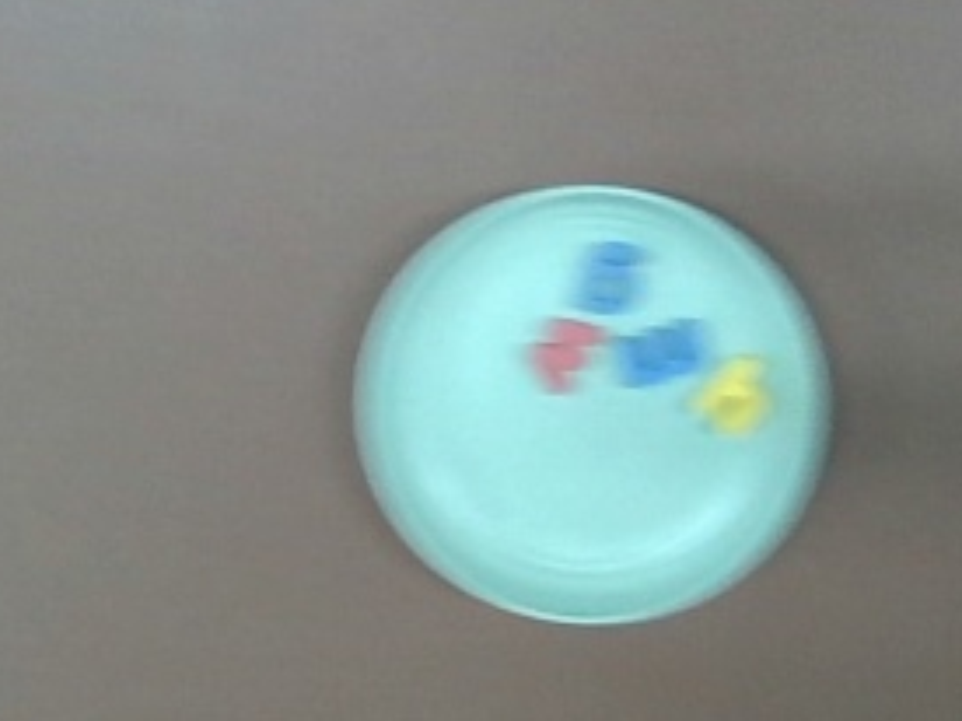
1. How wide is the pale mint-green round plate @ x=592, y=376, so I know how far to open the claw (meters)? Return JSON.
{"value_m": 0.209}
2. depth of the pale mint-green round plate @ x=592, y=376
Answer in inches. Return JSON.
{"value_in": 24.3}
